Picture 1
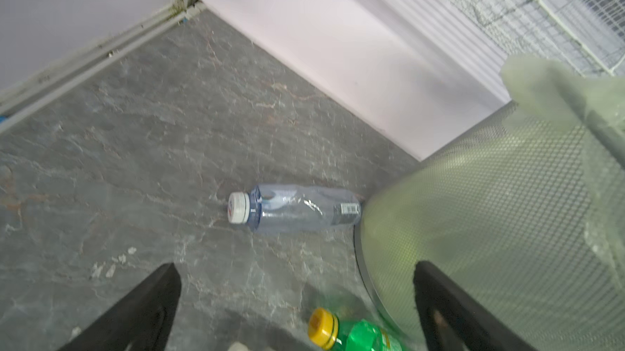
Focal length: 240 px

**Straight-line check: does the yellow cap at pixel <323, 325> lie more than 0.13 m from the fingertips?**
Yes

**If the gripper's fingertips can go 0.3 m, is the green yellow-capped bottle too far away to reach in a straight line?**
No

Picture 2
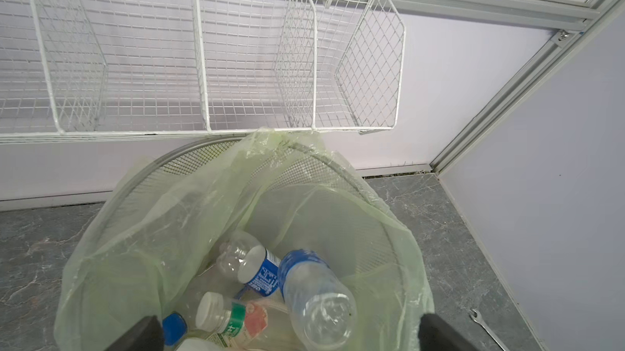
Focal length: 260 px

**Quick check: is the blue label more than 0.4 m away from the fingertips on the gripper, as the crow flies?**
No

